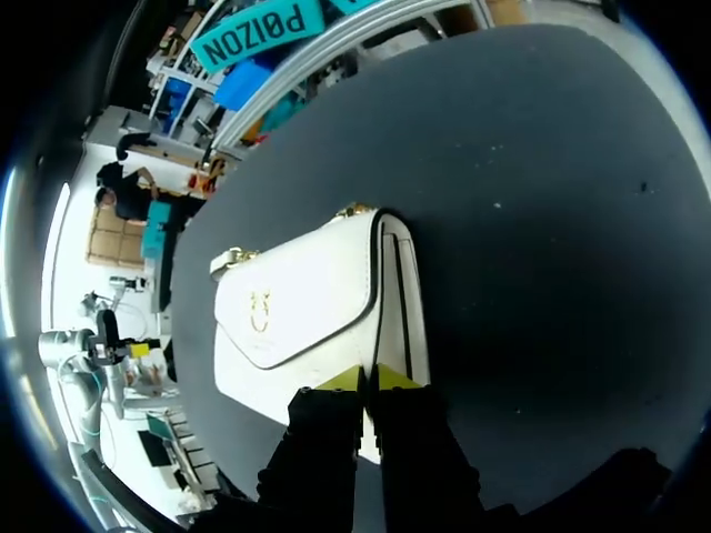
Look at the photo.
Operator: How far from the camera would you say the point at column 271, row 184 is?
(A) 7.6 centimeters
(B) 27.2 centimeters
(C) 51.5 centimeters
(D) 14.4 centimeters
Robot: (B)
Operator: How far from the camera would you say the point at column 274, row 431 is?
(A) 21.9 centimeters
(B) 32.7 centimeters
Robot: (A)
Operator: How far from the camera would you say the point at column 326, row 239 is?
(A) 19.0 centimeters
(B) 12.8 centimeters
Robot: (B)
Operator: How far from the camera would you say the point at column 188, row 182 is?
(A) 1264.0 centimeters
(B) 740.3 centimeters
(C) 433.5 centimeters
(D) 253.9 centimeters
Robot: (D)
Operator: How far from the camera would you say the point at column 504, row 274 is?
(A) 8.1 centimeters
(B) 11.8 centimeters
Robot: (B)
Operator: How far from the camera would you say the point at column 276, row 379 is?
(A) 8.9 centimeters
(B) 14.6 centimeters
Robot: (B)
